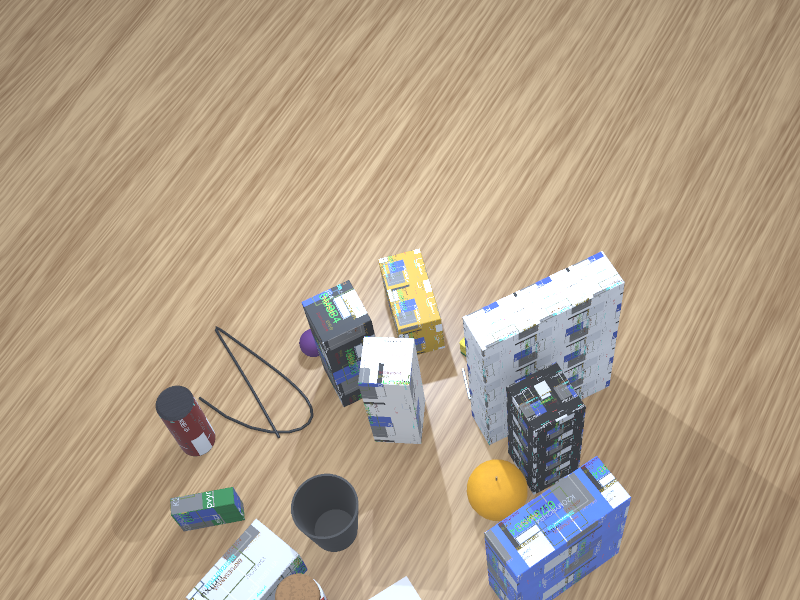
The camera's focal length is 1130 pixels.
(1) Find the depth of the point at x=397, y=0. Report lengths in meters. A rough figure will do. Number only.
Solution: 2.1
(2) the depth at the point at x=418, y=269 in meters? A rough figure will do. Number only.
Solution: 1.7
(3) Check whether the point at x=4, y=386 lies at a greater depth than the box near x=544, y=337.
Solution: yes
(4) How far is the point at x=624, y=546 from where the picture was taken in meters? A rough figure will do. Number only.
Solution: 1.5
(5) How far does the point at x=398, y=394 lie from the point of view of this shot in meters? A rough figure will do. Number only.
Solution: 1.5
(6) How far does the point at x=295, y=584 sit from the box near x=544, y=337 in meters? A rough figure will do. Number only.
Solution: 0.4
